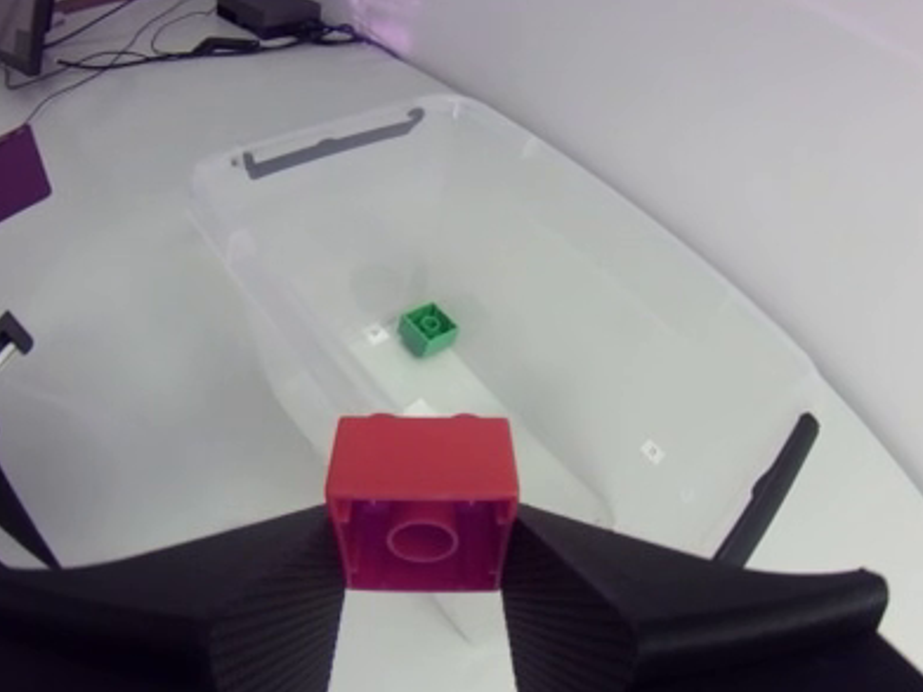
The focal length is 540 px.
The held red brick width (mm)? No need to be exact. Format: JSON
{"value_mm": 34}
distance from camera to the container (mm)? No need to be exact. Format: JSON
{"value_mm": 273}
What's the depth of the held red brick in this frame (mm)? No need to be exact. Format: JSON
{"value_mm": 92}
